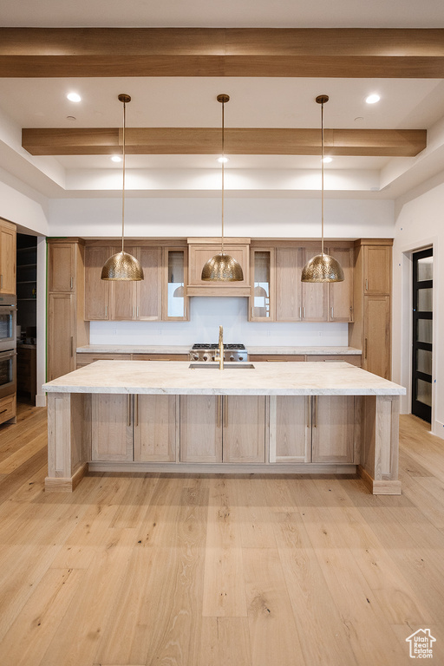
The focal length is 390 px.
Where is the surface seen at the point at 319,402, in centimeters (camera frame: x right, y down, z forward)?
(77, 55, 304)

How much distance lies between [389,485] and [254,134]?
3.35m

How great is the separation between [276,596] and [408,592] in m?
0.63

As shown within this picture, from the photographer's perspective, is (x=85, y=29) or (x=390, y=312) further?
(x=390, y=312)

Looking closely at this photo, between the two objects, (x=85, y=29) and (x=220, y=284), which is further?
(x=220, y=284)

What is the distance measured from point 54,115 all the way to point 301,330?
402cm

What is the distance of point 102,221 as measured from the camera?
5309mm

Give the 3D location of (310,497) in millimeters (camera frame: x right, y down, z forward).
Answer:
(631, 1177, 2777)

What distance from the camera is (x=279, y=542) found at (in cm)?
222

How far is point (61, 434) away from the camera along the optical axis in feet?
9.29

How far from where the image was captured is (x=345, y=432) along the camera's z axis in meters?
3.07

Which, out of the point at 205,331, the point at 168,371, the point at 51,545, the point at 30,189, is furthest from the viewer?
the point at 205,331

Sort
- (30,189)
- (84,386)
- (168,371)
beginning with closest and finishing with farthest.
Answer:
1. (84,386)
2. (168,371)
3. (30,189)

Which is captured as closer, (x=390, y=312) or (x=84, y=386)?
(x=84, y=386)

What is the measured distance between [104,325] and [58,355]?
2.61ft

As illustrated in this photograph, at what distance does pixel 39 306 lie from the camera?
17.6 feet

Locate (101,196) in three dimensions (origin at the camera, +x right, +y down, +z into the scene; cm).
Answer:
(-162, -183, 521)

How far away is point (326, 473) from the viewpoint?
10.4 feet

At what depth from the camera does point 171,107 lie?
3.44 metres

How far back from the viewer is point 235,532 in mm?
2320

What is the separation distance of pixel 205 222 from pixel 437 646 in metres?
4.77

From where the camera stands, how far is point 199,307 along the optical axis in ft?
18.8

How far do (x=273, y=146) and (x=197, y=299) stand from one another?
242 cm
